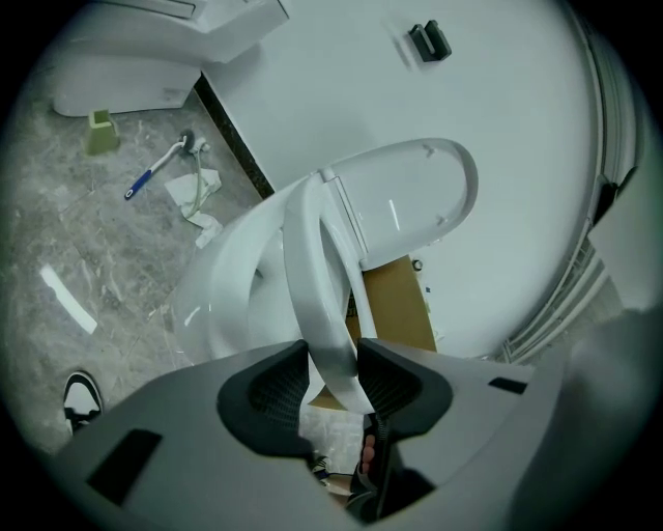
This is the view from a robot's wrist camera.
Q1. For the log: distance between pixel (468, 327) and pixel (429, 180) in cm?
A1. ~195.3 cm.

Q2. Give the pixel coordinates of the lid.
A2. (414, 197)

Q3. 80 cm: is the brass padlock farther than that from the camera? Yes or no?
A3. This image doesn't seem to have a brass padlock in it.

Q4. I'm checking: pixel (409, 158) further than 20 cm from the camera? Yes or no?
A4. Yes.

